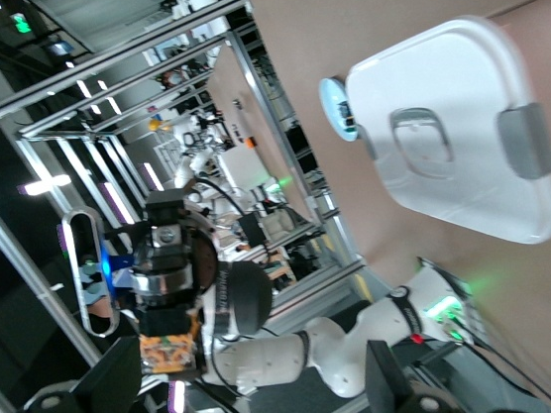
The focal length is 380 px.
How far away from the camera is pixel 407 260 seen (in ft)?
3.818

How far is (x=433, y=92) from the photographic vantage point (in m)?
0.403

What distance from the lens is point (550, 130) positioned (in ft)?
1.099

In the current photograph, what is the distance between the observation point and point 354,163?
1192 mm

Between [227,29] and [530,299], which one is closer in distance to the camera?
[530,299]

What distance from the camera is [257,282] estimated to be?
0.420 m

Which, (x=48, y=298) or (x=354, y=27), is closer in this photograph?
(x=354, y=27)

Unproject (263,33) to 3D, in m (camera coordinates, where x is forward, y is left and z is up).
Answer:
(1.394, 0.045, 0.631)

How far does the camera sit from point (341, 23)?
83.3cm

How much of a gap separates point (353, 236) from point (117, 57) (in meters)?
1.126

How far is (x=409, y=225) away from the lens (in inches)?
40.12

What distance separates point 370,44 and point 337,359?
2.319 ft

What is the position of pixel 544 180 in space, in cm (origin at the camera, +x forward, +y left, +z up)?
(33.6, -24.1, 2.3)

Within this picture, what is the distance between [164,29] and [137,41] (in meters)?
0.103

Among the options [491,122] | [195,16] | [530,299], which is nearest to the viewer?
[491,122]

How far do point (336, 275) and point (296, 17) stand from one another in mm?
1082

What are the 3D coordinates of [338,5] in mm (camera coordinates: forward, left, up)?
(807, -133, 426)

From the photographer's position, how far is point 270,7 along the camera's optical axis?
119.8 centimetres

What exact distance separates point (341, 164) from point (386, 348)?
120.8 cm

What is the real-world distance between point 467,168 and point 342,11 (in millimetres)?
543

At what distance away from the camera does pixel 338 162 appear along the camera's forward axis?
1335 mm

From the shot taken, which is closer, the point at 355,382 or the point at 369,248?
the point at 355,382

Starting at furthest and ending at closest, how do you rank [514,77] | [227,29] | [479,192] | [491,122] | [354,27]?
[227,29]
[354,27]
[479,192]
[491,122]
[514,77]
